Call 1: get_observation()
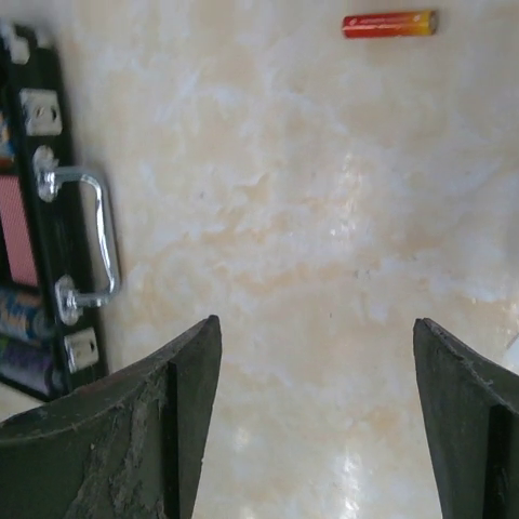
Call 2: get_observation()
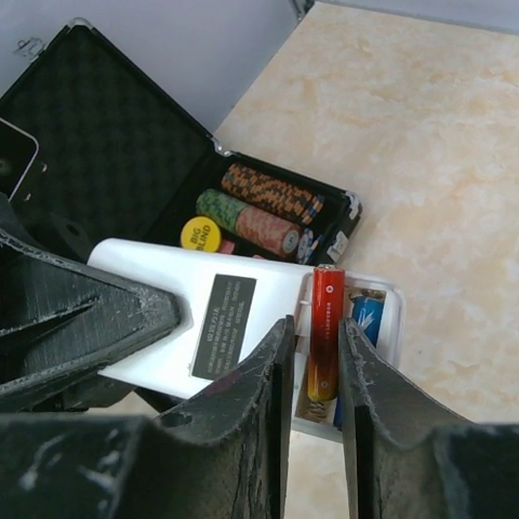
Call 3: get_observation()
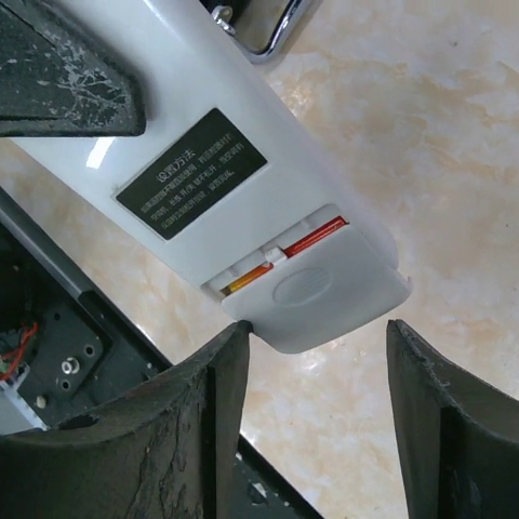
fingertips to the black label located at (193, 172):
6.4 cm.
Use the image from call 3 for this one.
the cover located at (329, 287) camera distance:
13.1 cm.
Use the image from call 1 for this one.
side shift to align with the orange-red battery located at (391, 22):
Right 3.2 cm.
